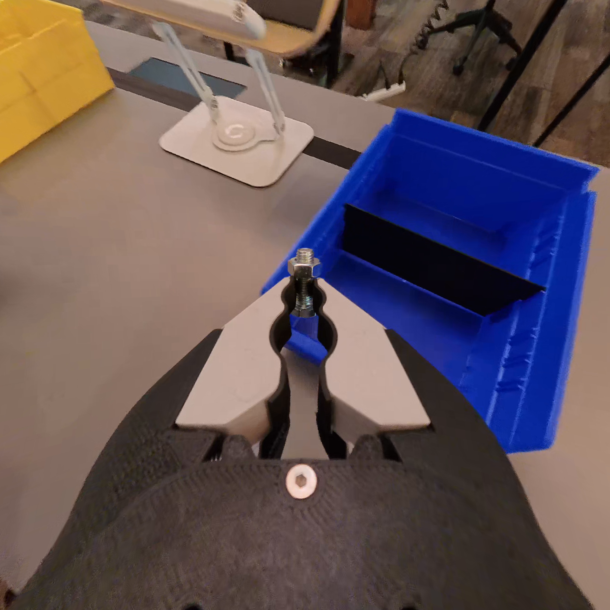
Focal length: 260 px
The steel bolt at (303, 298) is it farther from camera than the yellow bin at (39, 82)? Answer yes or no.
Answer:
No
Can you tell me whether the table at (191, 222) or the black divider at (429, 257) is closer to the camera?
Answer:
The black divider
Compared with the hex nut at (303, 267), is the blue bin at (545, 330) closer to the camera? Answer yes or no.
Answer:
No
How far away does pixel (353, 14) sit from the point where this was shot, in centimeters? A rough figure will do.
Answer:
198cm
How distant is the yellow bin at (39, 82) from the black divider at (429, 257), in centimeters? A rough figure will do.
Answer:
65cm
